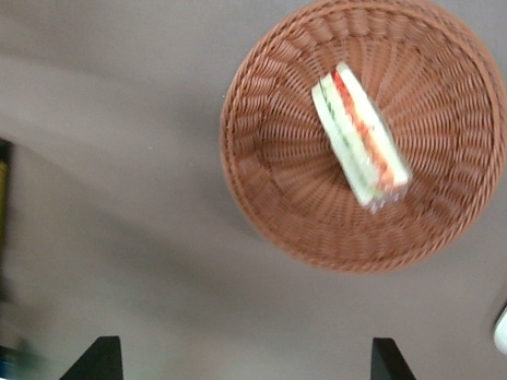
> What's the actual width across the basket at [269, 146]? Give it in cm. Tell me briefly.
Around 29.0 cm, I'd say.
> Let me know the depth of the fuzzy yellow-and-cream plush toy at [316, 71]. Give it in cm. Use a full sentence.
I'd need a view that shows the fuzzy yellow-and-cream plush toy, and this one doesn't.
